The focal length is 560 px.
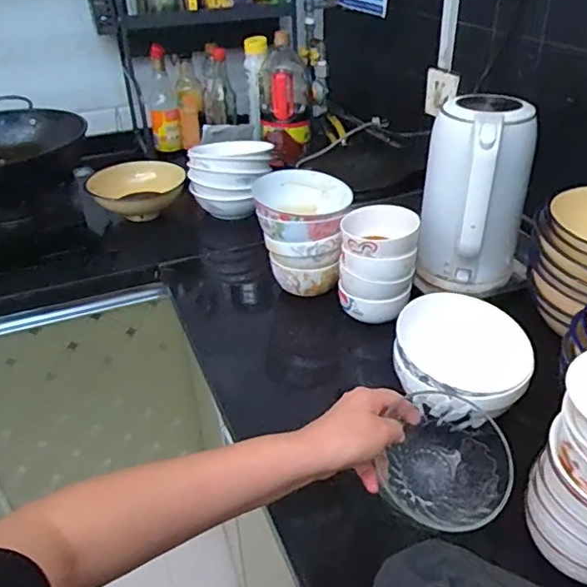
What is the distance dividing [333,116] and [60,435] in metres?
1.002

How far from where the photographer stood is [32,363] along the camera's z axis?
1.013 metres

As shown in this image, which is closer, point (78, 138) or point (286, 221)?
point (286, 221)

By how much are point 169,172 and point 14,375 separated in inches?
19.28

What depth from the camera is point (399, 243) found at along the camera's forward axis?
740 mm

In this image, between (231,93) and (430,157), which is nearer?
(430,157)

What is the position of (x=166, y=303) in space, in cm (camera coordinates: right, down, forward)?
(-23.7, 1.9, 104.9)

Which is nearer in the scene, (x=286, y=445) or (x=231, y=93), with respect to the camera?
(x=286, y=445)

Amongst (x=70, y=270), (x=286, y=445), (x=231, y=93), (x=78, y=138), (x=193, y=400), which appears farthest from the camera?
(x=231, y=93)

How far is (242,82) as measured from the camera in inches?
54.73

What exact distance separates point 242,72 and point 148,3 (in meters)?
0.256

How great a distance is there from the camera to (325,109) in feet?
4.806

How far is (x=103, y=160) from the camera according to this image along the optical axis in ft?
4.500

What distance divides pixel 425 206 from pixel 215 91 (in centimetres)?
71.6

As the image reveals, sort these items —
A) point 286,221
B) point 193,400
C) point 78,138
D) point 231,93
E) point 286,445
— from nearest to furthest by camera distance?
point 286,445 < point 286,221 < point 78,138 < point 193,400 < point 231,93

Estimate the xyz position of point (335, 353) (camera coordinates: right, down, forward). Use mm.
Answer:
(68, 96, 898)

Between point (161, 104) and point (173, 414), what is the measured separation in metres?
0.725

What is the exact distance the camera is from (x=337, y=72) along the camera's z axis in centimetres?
144.0

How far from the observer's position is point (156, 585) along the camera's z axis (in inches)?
46.63

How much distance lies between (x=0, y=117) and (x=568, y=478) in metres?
1.215

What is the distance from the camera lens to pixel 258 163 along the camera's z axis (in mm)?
1121

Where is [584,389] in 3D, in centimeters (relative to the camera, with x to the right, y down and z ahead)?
(21.9, 7.2, 41.9)

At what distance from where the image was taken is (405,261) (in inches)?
30.07
